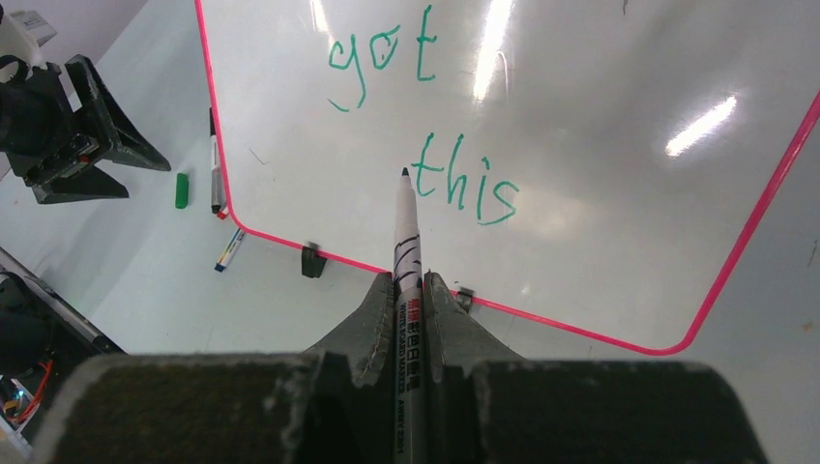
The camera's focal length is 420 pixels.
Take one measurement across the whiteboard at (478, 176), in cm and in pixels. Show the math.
Actual size ≈ 42.1 cm
Opposite edges: (225, 176), (782, 176)
Apparent size = 782 - 225 = 557 px
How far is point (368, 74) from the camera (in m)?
0.297
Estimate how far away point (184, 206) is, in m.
0.474
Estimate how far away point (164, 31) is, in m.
0.584
